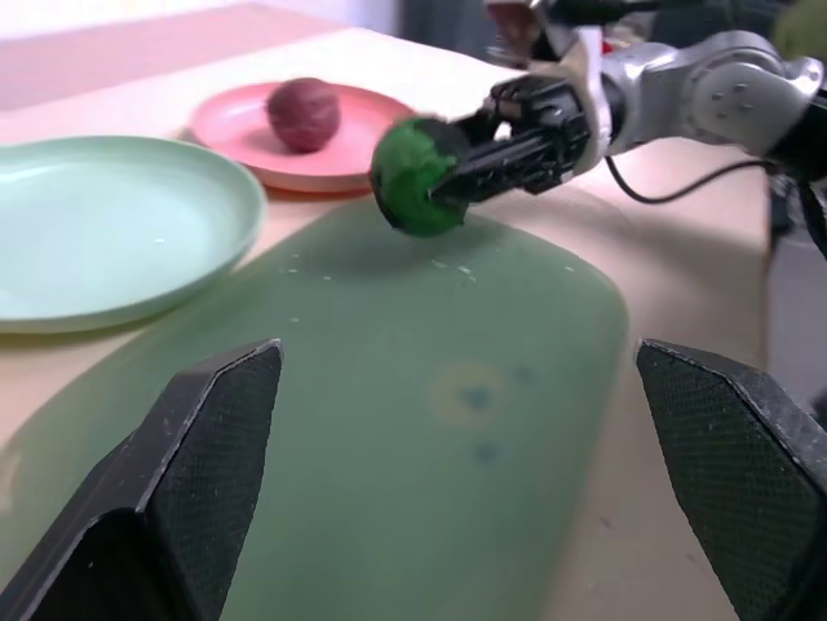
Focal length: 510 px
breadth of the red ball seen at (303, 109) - 5.5 centimetres
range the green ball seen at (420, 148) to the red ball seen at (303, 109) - 17.4 centimetres
